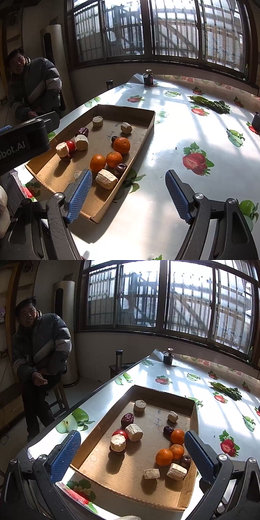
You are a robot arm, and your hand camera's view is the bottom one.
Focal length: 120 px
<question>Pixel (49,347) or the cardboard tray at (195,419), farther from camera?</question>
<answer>Pixel (49,347).</answer>
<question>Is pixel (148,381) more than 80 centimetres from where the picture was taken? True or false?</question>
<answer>False.</answer>
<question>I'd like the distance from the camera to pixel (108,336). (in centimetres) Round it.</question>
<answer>156 centimetres.</answer>
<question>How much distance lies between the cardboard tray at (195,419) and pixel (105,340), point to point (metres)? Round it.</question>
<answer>1.61 metres.</answer>
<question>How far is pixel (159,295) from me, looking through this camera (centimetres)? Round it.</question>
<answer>116 centimetres.</answer>
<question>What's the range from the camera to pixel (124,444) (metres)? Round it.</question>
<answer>0.21 metres.</answer>
